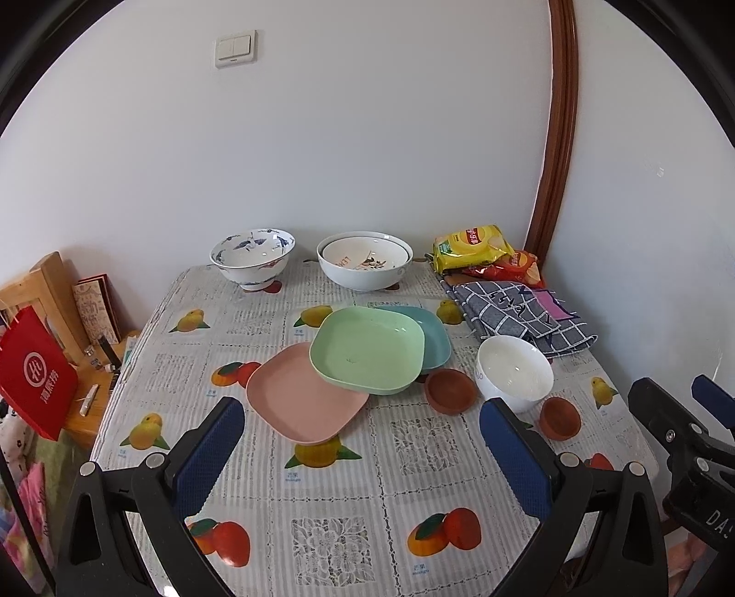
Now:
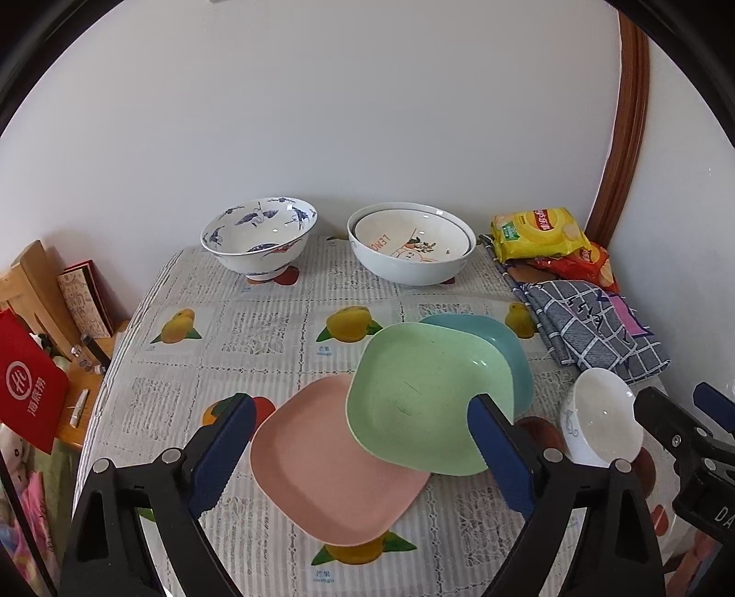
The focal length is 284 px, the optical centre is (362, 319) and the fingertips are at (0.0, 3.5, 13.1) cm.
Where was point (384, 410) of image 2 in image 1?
[336, 361]
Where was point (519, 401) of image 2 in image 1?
[438, 359]
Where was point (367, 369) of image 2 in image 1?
[323, 336]
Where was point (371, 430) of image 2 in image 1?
[328, 371]
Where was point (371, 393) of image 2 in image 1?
[327, 351]
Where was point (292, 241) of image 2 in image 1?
[277, 259]
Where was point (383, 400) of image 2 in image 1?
[335, 355]
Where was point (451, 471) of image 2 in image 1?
[382, 389]
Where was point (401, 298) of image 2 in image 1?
[355, 299]
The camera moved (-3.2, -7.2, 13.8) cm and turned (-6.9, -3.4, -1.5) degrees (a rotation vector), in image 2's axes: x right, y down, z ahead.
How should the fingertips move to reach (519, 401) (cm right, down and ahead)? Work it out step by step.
Same point in image 1: (438, 359)
Lens distortion: too large to triangulate
Depth ~ 25.6 cm
Right of the camera ~ 16.5 cm
Down from the camera ~ 8.6 cm
From the fingertips = (right, down, depth) - fingertips = (16.5, 8.6, 25.6) - (0.0, 3.5, 13.1) = (16.5, 5.1, 12.5) cm
Between the fingers? no
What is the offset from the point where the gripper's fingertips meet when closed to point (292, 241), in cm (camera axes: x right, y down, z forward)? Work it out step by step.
Same point in image 1: (277, 259)
Lens distortion: small
Without the rotation = (277, 259) rotated by (6.9, 3.4, 1.5) degrees = (295, 221)
Parallax in y = 221 - 241 = -20 px
Pixels from centre = 221 - 319 = -98 px
Depth = (focal length * move down - pixels from centre * move ahead) / parallax = (284 * (-7.2) - (-98) * 13.8) / (-20) = (-2044.8 - (-1352.4)) / (-20) = -692.4 / (-20) = 34.6 cm
Right of the camera ~ -9.0 cm
Down from the camera ~ -10.0 cm
From the fingertips = (right, down, depth) - fingertips = (-9.0, -10.0, 34.6) - (0.0, 3.5, 13.1) = (-9.0, -13.5, 21.5) cm
Between the fingers? no
